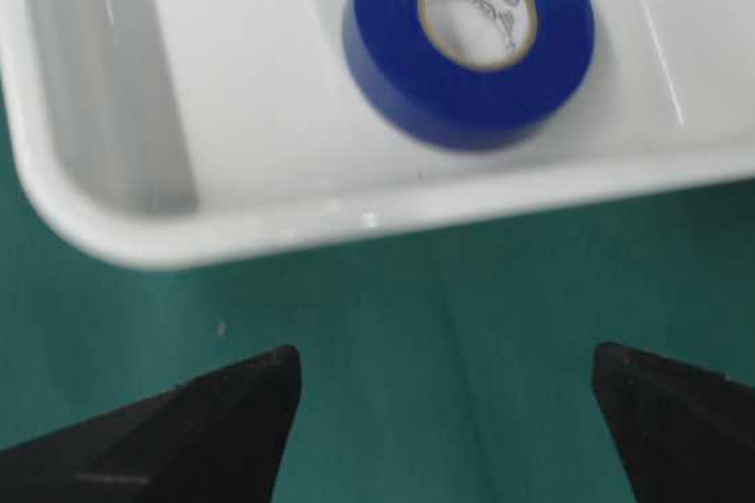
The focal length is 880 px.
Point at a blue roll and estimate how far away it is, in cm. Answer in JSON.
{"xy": [470, 61], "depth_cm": 26.6}
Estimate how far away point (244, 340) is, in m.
0.25
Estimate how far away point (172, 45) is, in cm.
25.5
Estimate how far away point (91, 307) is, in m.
0.24
